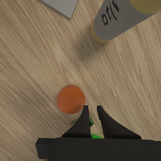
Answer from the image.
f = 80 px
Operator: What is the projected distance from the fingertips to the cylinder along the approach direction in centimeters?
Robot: 1.7 centimetres
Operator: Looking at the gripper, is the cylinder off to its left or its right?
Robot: left
